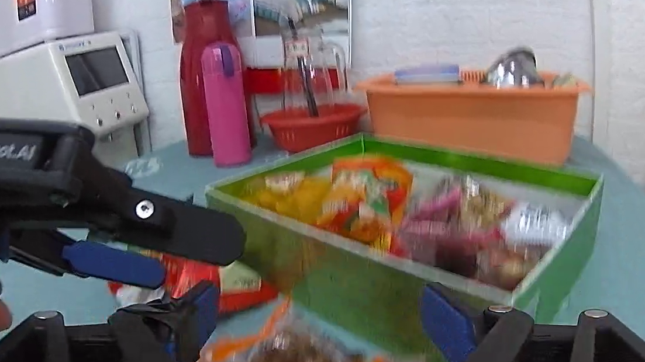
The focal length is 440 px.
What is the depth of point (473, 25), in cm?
70.3
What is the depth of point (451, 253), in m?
0.241
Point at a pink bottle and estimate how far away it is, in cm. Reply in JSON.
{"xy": [226, 108], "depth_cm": 66.6}
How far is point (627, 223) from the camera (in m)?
0.363
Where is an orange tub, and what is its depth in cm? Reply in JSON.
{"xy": [522, 124], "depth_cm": 49.3}
